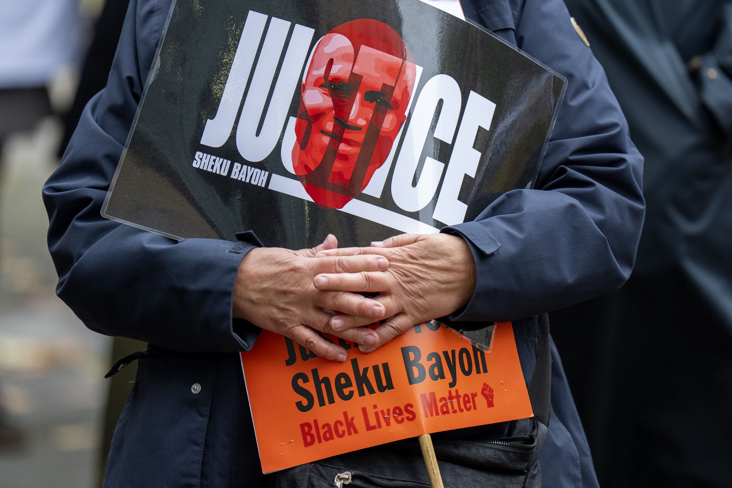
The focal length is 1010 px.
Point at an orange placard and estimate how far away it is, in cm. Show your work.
Location: (377, 392)
Edge pixels: (252, 407), (522, 374)
Apparent size = √((522 − 252)² + (407 − 374)²) = 272 px
Real size ≈ 28.4 cm
Depth = focal length × real size ÷ apparent size = 1010 × 28.4 ÷ 272 = 105.5 cm
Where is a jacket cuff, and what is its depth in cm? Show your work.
Location: (240, 324)
Edge pixels: (243, 349), (244, 232)
Apparent size = √((244 − 243)² + (349 − 232)²) = 117 px
Real size ≈ 12.4 cm
Depth = focal length × real size ÷ apparent size = 1010 × 12.4 ÷ 117 = 107.0 cm
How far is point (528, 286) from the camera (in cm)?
107.1
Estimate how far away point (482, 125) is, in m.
1.101
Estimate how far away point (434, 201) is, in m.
1.085
